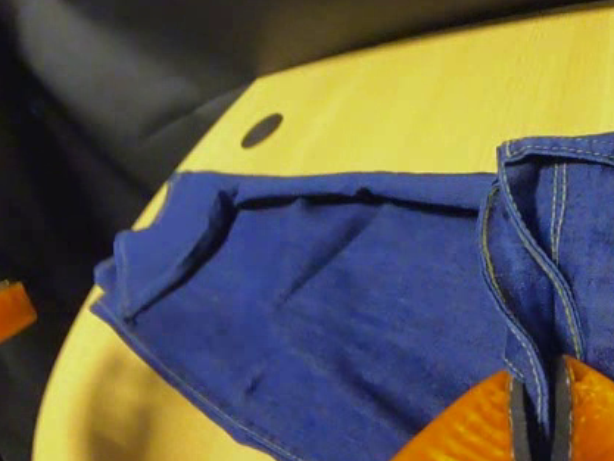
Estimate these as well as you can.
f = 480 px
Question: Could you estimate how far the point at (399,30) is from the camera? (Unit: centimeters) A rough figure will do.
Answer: 51

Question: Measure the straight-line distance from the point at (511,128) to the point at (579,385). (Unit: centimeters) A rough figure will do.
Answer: 24

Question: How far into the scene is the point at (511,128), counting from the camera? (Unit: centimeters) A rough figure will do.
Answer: 30

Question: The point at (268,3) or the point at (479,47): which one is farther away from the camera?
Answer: point at (268,3)

